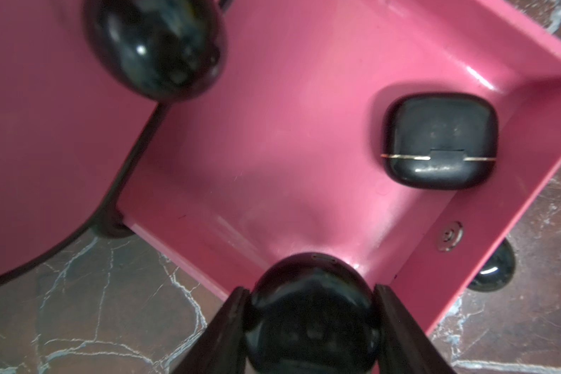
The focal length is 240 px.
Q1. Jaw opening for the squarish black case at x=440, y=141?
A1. It's about 0.049 metres across.

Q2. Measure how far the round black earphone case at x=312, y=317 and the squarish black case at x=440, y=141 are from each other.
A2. approx 0.087 metres

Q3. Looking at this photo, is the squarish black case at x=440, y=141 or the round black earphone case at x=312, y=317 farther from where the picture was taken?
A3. Farther: the squarish black case

